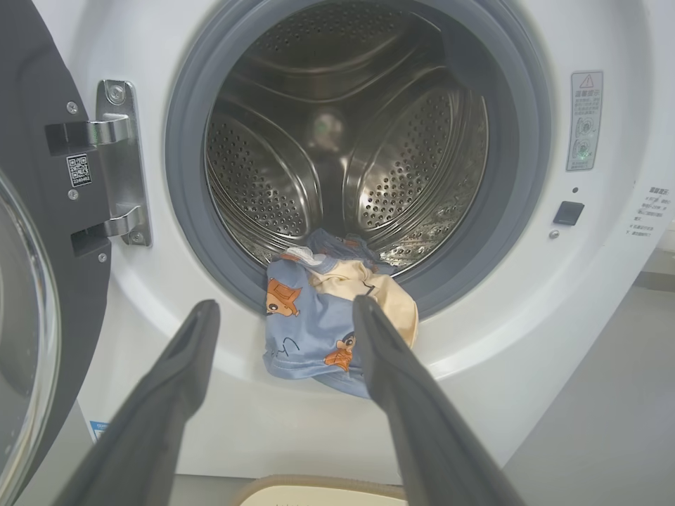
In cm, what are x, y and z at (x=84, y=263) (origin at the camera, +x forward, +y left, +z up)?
(23.7, 19.2, -0.9)

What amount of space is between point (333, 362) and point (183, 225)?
188 mm

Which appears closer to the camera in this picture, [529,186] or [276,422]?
[529,186]

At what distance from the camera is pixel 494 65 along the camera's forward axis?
273 mm

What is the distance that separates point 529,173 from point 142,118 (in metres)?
0.33

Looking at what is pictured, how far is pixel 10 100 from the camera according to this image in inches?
6.24

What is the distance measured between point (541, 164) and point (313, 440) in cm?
40.6

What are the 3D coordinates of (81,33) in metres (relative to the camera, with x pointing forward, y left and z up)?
(0.210, 0.178, 0.155)

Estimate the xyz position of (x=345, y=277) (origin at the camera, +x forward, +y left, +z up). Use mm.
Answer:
(365, -8, -26)

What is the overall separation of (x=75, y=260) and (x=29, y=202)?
0.190 ft

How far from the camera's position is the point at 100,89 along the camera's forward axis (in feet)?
0.78

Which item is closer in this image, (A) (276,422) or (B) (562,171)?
(B) (562,171)

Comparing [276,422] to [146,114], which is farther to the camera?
[276,422]

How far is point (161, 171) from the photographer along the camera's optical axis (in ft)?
0.92

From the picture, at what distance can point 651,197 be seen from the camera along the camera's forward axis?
0.32 m

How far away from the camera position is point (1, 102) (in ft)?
0.51

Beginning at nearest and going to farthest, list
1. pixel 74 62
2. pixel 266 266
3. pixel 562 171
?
pixel 74 62 < pixel 562 171 < pixel 266 266

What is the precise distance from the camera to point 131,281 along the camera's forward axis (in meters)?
0.32

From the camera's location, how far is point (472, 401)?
43.3 cm

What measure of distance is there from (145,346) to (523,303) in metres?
0.41

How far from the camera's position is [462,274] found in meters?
0.36

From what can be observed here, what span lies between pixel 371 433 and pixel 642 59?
45.8 centimetres

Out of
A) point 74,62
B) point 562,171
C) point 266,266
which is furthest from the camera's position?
point 266,266
